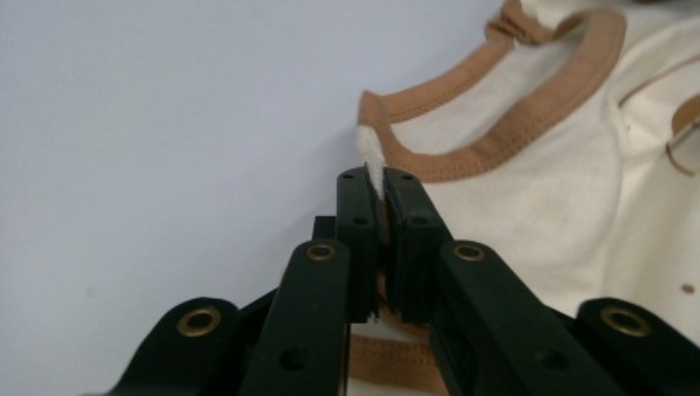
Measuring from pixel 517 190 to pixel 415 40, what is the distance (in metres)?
0.096

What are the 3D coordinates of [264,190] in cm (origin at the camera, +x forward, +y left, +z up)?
(14.5, 3.4, 0.3)

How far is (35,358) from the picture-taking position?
0.393 ft

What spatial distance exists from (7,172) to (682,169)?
0.897 feet

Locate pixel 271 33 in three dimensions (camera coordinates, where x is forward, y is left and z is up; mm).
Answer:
(185, 41, 85)

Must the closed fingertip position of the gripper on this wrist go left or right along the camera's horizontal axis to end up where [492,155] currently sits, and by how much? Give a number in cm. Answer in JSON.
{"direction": "right", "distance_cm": 4.3}

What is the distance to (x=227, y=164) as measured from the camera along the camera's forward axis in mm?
151

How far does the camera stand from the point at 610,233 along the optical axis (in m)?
0.122

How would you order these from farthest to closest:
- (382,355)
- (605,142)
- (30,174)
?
(30,174), (605,142), (382,355)

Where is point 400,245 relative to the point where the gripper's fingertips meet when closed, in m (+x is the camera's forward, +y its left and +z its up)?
(-0.029, -0.002, -0.009)

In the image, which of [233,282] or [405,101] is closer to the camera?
[233,282]

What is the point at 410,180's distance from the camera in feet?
0.332

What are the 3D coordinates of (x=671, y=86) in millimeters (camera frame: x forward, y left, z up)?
(158, -143, 50)

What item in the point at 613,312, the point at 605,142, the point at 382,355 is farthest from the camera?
the point at 605,142

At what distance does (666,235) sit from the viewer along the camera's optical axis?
0.121 m

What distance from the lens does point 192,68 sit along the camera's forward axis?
0.581 feet

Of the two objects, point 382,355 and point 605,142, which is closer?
point 382,355

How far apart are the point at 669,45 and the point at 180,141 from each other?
22.3 centimetres

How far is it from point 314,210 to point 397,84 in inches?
2.85

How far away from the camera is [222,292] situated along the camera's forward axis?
12.7 centimetres

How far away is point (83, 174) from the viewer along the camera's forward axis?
15.2 centimetres

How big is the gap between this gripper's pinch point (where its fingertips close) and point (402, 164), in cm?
3.3

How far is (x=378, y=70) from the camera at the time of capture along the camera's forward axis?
171 millimetres

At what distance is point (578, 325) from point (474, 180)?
7.6cm

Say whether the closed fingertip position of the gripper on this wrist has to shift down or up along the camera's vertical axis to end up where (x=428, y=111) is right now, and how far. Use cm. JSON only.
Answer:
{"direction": "up", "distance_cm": 4.1}

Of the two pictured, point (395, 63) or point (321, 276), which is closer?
point (321, 276)

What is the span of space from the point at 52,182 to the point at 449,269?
0.168m
